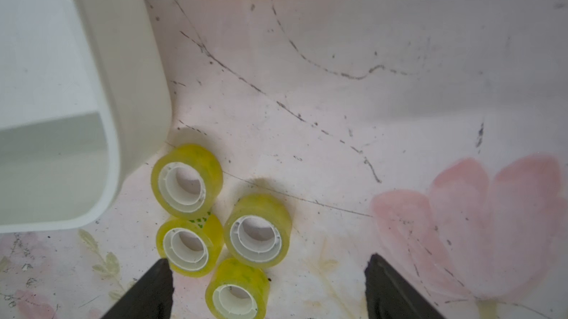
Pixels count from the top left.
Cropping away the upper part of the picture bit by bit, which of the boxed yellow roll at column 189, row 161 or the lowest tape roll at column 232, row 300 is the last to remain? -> the lowest tape roll
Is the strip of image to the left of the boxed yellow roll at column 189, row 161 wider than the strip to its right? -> no
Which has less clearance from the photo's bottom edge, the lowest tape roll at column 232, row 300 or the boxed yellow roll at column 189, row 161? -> the lowest tape roll
